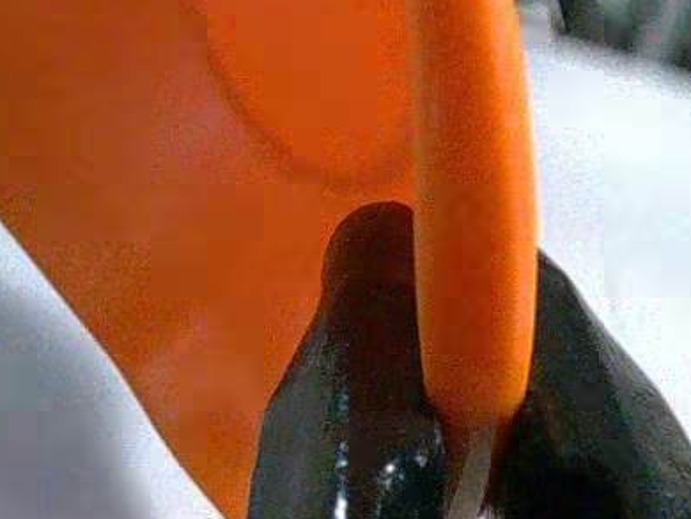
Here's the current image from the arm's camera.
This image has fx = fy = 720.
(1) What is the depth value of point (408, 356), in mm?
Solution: 64
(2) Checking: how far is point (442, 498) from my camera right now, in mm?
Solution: 62
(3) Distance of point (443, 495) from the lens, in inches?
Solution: 2.5
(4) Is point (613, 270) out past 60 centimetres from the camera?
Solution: no
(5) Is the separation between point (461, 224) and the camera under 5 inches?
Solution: yes
